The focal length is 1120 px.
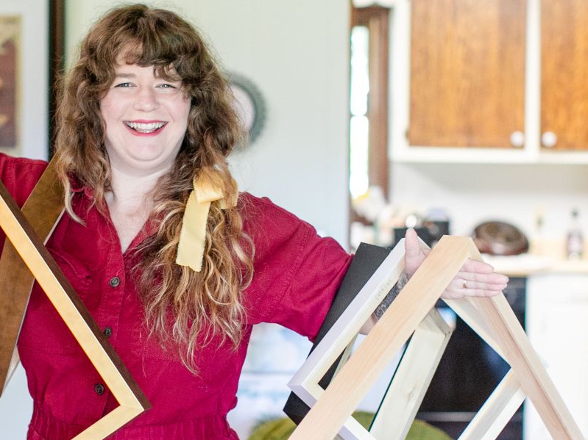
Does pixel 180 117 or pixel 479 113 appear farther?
pixel 479 113

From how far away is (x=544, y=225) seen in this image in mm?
5673

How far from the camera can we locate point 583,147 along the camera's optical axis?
5.35 metres

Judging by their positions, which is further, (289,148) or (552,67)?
(552,67)

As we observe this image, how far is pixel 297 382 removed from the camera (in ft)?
5.09

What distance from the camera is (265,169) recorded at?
3164 millimetres

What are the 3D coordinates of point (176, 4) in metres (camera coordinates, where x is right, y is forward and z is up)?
(-0.32, 3.10, 0.60)

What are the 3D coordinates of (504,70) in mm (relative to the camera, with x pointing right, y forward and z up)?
(973, 5315, 696)

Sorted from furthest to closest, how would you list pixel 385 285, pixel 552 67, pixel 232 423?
pixel 552 67 → pixel 232 423 → pixel 385 285

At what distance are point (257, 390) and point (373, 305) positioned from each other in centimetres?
162

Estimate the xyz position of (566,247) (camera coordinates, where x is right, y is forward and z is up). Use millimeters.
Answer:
(1286, 5428, -130)

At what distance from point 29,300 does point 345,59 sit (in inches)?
69.4

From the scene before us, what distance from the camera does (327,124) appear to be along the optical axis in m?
3.16

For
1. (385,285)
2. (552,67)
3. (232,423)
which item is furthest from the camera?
(552,67)

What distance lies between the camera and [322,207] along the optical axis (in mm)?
3180

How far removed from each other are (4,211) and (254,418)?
71.6 inches

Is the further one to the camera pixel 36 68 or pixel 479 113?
pixel 479 113

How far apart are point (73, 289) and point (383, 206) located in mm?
4142

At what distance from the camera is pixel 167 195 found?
1632 millimetres

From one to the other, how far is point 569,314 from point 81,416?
3732mm

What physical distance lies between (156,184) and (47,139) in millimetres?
1523

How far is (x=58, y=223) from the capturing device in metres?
1.64

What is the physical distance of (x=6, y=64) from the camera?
307 cm
